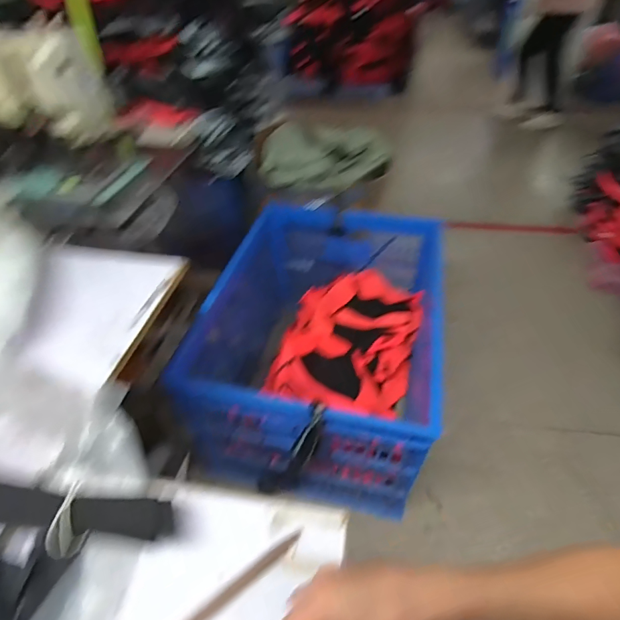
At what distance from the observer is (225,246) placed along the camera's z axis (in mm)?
1556

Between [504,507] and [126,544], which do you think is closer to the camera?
[126,544]

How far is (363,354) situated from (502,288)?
1.375m

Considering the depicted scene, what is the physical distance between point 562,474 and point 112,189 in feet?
4.668

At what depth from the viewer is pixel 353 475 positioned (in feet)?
3.459

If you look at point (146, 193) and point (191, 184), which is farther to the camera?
point (191, 184)

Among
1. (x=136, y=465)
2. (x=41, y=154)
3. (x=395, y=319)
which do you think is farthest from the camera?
(x=395, y=319)

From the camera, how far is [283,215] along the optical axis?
1.428 metres

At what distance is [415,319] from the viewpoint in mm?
1274

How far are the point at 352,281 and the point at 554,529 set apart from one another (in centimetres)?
95.7

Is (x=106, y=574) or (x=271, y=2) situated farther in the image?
(x=271, y=2)

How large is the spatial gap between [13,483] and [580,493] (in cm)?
137.5

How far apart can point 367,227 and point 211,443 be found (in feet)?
2.885

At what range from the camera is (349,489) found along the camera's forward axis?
42.25 inches

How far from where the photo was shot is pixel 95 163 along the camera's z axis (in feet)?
2.794

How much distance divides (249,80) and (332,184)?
1.614 feet

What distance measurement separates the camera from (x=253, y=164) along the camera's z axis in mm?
1468

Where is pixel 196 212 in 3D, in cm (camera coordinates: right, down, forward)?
(-42.1, -36.1, 146.4)

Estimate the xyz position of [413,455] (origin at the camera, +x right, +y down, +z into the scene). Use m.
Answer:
(0.215, 0.303, 0.822)

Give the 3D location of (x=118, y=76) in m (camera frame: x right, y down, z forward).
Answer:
(-0.633, -0.770, 1.304)

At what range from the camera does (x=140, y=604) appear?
0.373 metres

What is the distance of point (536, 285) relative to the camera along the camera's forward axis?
209.2 cm

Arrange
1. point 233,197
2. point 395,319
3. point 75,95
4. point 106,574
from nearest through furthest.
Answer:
point 106,574 < point 75,95 < point 395,319 < point 233,197
